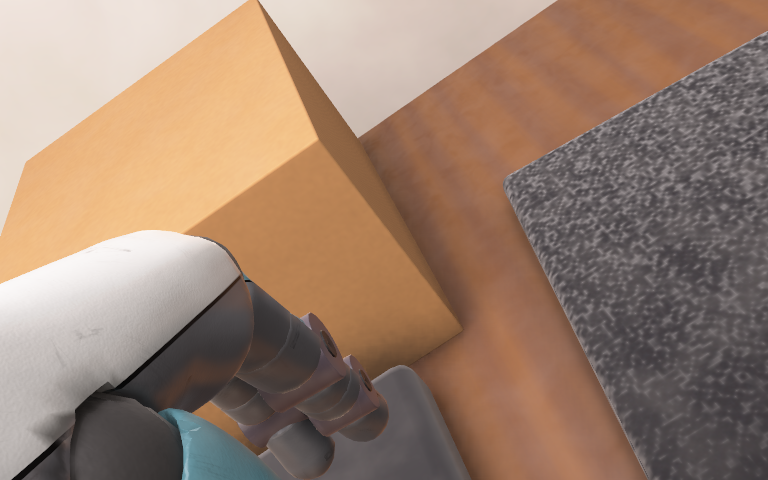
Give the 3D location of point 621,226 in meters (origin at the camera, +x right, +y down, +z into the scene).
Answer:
(0.177, -0.010, 0.541)

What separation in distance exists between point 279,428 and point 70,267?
0.143 m

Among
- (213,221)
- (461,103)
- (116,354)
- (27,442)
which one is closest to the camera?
(27,442)

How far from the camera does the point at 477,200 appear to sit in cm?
71.0

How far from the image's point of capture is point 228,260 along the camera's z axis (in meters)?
0.155

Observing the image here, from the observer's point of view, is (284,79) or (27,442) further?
(284,79)

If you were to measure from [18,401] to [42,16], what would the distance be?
1261 mm

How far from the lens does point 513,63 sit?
0.847 m

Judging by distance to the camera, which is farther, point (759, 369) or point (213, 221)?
point (213, 221)

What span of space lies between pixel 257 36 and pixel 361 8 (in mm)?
658

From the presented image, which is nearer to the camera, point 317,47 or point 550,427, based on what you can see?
point 550,427

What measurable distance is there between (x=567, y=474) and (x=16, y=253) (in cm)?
48.6

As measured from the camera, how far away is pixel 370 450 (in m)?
0.502

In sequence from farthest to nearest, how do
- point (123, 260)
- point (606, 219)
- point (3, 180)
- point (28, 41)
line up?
1. point (3, 180)
2. point (28, 41)
3. point (606, 219)
4. point (123, 260)

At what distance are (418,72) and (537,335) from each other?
0.923m

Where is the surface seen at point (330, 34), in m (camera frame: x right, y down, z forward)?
(-0.097, -0.371, 1.308)

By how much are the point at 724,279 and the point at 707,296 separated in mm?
16

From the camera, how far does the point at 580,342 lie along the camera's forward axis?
0.499 m

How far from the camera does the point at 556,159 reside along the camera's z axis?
2.075ft

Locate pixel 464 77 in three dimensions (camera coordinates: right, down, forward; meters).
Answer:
(0.098, -0.198, 0.884)

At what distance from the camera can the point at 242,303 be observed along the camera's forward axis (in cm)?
14.7

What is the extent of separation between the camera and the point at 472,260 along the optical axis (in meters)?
0.655

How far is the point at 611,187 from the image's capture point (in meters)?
0.574
